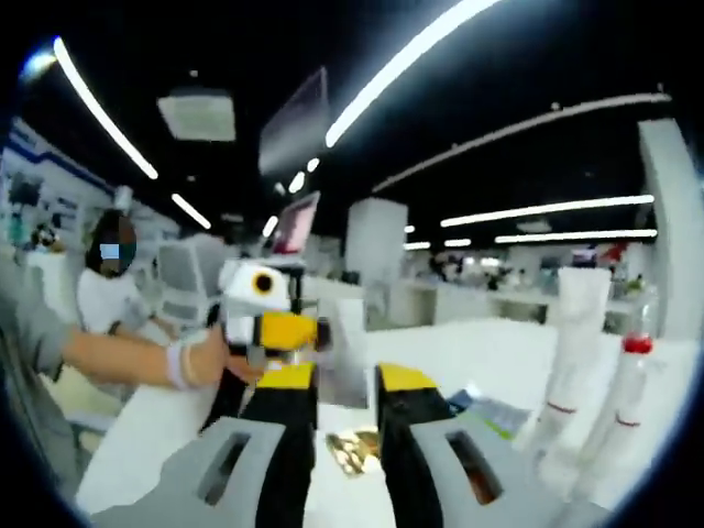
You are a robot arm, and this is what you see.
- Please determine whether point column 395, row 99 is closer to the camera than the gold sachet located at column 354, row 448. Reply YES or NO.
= NO.
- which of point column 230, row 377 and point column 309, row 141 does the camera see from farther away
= point column 309, row 141
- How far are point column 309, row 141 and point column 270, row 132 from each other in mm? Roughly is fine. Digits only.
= 475
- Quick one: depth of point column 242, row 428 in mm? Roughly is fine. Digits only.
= 55
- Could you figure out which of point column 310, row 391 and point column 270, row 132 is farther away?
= point column 270, row 132
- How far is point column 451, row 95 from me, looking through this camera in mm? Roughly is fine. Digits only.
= 1853
